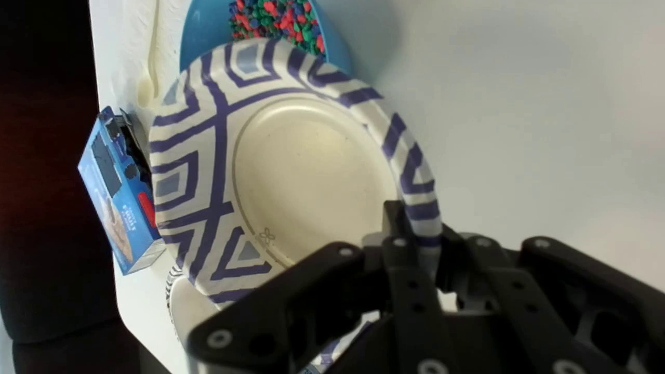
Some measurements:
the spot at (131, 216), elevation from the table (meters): 0.041
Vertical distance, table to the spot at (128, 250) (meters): 0.042
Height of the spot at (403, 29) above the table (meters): 0.000
